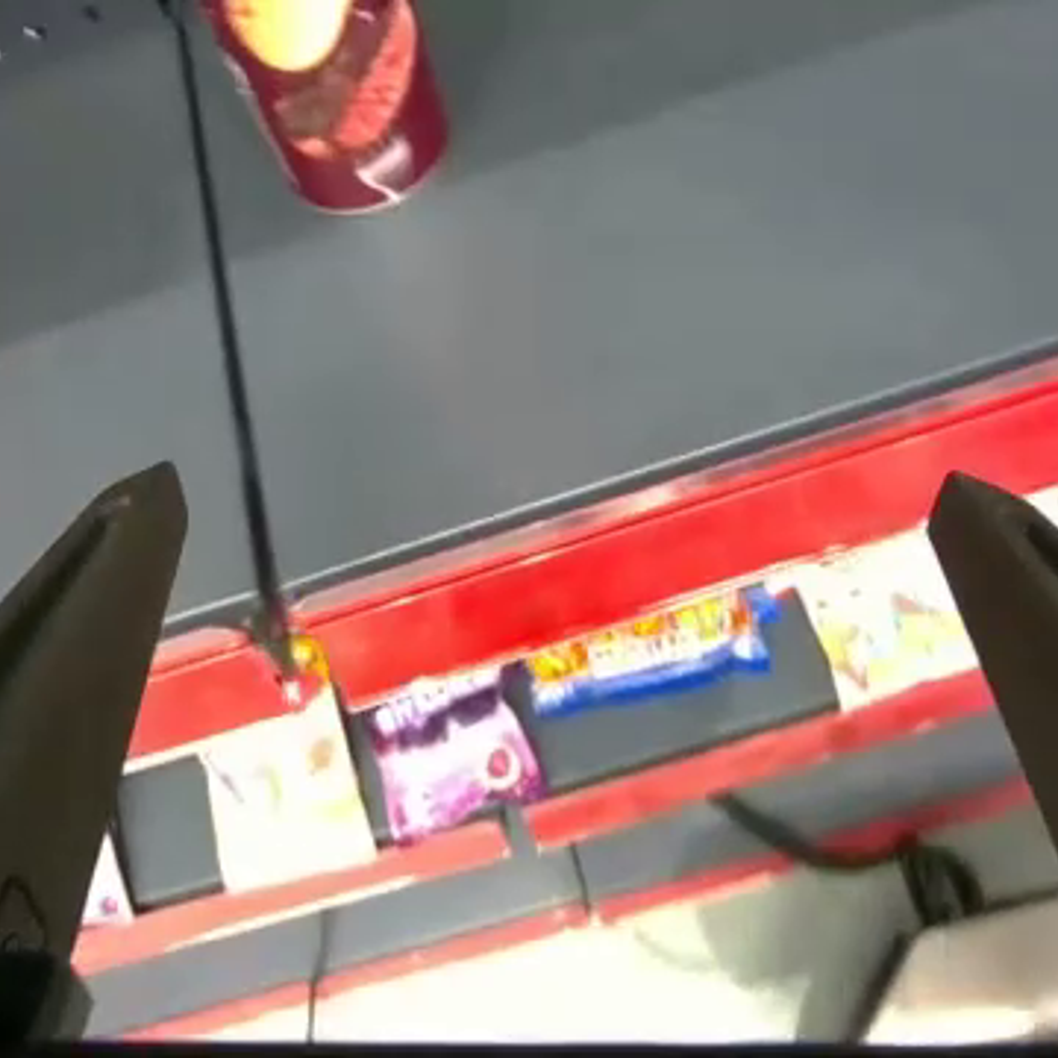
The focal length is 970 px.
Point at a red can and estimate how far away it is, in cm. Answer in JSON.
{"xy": [327, 60], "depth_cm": 29.7}
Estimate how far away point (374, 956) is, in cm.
103.1
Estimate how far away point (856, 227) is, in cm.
30.8
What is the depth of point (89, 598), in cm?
9.9
